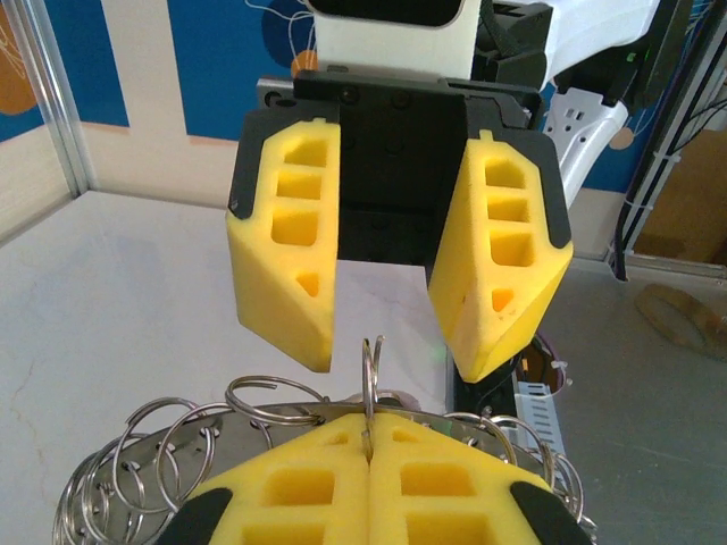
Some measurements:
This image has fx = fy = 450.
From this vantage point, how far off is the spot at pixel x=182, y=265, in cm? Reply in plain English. The depth of the spot at pixel x=182, y=265 is 69.8 centimetres.
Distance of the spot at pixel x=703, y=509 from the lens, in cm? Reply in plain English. The camera is separated from the spot at pixel x=703, y=509 by 43.6 centimetres.
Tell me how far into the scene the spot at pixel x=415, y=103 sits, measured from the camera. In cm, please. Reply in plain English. The spot at pixel x=415, y=103 sits 13.5 centimetres from the camera.
